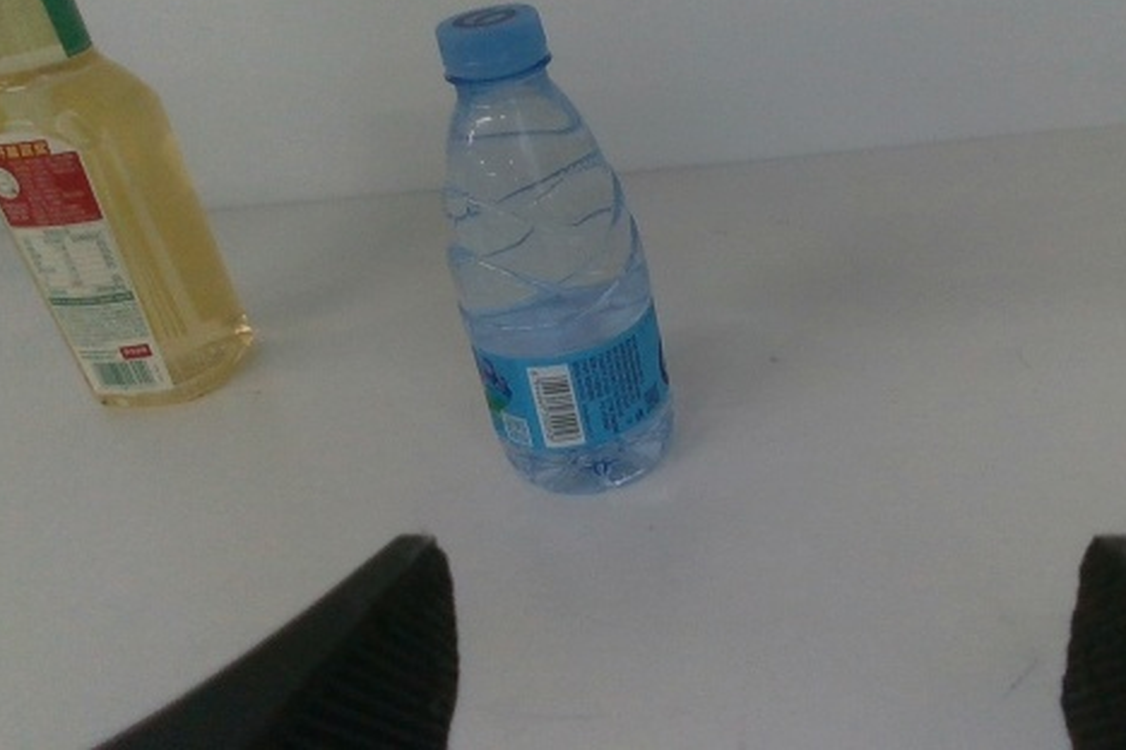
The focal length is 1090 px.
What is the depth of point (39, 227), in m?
0.429
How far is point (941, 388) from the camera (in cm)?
42.4
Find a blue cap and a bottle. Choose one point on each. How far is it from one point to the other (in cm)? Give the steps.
Blue cap: at (492, 39), depth ≈ 31.4 cm
Bottle: at (73, 147), depth ≈ 41.7 cm
Gap across the image ≈ 18.0 cm
Depth gap = 41.7 − 31.4 = 10.3 cm
Straight-line distance = √(gap across the image² + depth gap²) = √(18.0² + 10.3²) = 20.7 cm
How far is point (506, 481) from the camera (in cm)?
40.4
